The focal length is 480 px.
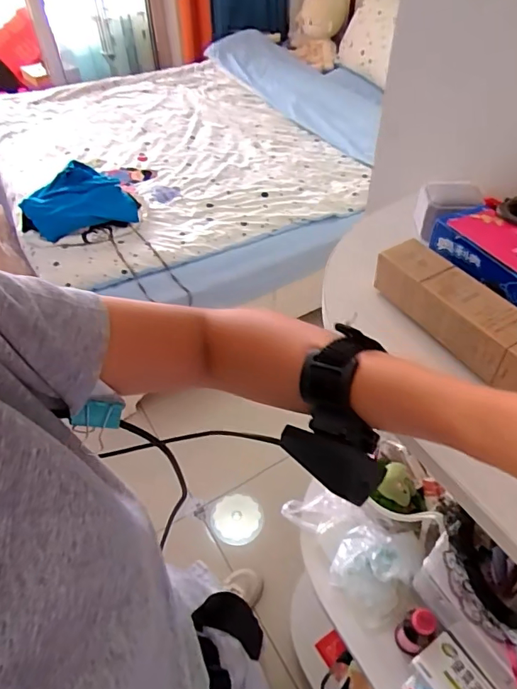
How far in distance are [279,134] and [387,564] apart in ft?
6.303

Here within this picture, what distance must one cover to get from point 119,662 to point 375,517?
62.2cm

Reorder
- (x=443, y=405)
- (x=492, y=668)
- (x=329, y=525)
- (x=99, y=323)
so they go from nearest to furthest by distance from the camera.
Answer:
(x=443, y=405), (x=99, y=323), (x=492, y=668), (x=329, y=525)

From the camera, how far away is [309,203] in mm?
1717

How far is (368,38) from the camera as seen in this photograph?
7.550 feet

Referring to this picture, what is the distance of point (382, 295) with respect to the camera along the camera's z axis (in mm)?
429

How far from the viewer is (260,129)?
87.31 inches

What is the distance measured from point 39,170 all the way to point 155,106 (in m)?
0.730

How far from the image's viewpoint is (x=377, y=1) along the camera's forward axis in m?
2.236

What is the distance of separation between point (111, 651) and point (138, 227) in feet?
4.836

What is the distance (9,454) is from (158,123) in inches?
89.85

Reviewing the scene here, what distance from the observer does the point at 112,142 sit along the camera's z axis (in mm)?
2108

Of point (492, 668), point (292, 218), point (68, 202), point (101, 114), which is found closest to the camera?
point (492, 668)

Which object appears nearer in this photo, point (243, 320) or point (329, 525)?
point (243, 320)

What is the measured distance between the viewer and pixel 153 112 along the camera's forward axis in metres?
2.333

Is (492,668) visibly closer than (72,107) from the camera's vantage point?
Yes

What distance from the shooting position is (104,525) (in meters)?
0.256

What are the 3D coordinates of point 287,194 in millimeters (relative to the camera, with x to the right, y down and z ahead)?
(105, -549, 1765)

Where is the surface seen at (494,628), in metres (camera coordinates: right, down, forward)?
(0.256, 0.308, 0.523)

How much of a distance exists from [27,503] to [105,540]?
0.046 m

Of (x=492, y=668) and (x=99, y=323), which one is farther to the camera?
(x=492, y=668)

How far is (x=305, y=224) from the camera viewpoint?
164.3cm

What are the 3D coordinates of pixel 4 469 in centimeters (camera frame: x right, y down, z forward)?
(-11.9, 5.9, 22.6)
